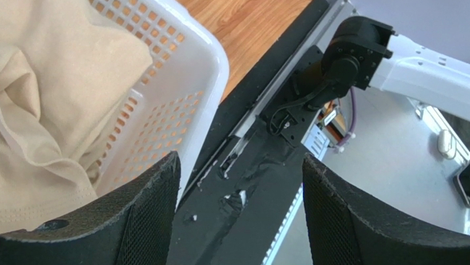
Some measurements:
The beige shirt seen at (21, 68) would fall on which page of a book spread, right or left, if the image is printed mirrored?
right

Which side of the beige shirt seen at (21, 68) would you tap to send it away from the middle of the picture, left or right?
right

